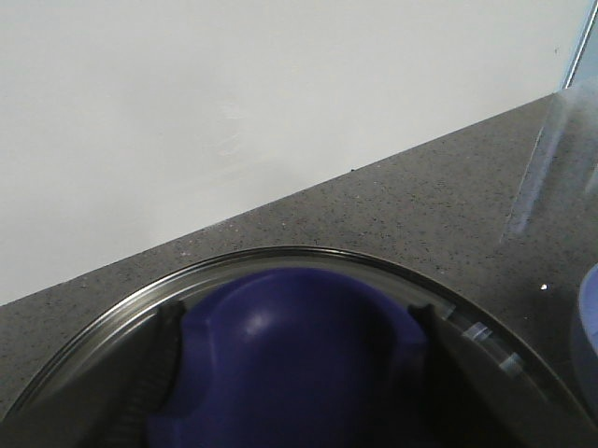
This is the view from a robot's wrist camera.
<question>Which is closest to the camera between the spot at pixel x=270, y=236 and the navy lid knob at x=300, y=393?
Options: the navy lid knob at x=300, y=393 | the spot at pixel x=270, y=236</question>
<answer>the navy lid knob at x=300, y=393</answer>
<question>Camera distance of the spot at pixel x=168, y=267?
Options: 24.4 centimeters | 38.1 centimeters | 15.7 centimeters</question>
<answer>38.1 centimeters</answer>
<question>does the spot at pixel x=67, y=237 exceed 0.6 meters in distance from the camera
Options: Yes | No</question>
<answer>No</answer>
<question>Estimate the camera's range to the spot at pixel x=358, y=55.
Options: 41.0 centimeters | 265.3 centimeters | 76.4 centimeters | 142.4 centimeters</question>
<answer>41.0 centimeters</answer>
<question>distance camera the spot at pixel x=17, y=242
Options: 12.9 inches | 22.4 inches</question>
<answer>12.9 inches</answer>
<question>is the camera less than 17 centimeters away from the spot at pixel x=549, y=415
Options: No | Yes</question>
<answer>Yes</answer>
